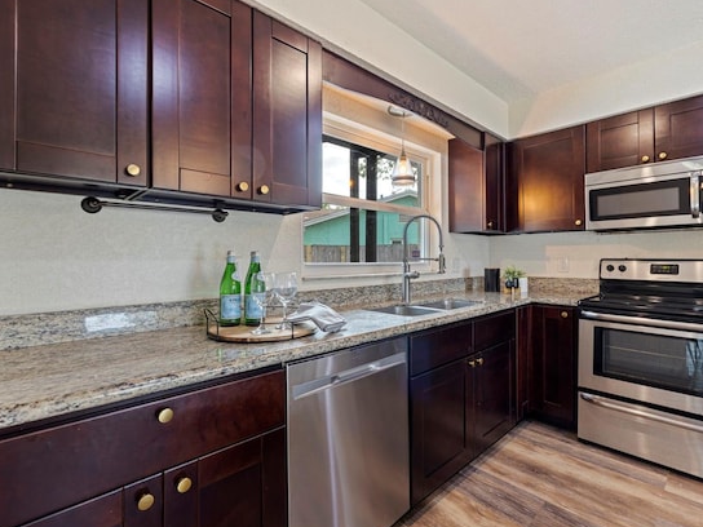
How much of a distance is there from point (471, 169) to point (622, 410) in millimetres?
1916

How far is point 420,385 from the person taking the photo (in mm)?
1674

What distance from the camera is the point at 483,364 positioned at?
2.12 meters

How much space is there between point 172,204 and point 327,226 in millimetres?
953

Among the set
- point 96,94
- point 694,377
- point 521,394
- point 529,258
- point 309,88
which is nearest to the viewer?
point 96,94

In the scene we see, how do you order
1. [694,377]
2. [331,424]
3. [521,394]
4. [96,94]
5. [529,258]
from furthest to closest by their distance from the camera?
[529,258]
[521,394]
[694,377]
[331,424]
[96,94]

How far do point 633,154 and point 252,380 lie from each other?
273cm

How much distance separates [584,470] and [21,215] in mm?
2862

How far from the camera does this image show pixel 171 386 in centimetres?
96

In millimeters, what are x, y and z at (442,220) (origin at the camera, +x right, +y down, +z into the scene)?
(751, -354, 2918)

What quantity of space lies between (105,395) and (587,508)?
210cm

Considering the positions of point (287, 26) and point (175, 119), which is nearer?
point (175, 119)

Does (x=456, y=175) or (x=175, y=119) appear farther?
(x=456, y=175)

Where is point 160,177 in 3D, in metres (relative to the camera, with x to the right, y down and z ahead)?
(-0.61, -0.28, 1.21)

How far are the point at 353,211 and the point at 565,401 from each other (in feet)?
6.37

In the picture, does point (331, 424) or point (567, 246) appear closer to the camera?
point (331, 424)

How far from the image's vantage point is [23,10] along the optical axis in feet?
3.25

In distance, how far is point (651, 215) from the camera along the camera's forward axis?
7.21 ft

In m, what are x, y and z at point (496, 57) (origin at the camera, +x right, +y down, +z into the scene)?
(0.94, -1.33, 2.28)

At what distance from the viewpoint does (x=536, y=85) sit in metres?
2.64

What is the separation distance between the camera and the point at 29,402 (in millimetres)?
788

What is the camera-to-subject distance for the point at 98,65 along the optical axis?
110 centimetres

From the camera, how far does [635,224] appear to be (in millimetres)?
2262
